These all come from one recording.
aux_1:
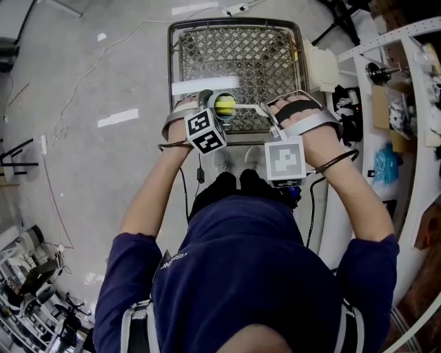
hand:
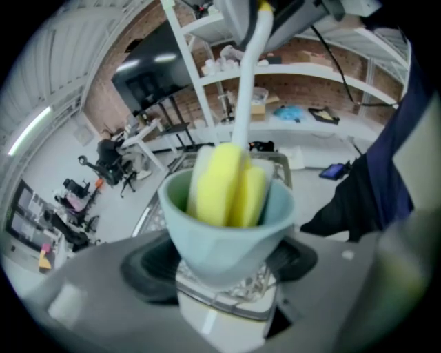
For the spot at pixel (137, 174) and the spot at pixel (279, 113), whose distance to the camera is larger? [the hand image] the spot at pixel (137, 174)
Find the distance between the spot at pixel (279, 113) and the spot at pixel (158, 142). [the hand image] about 2.25 m
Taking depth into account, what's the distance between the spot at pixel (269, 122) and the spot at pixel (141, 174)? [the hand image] about 2.10 m
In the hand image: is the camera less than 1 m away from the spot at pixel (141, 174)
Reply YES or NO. NO
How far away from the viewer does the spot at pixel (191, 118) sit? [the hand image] about 1.50 m
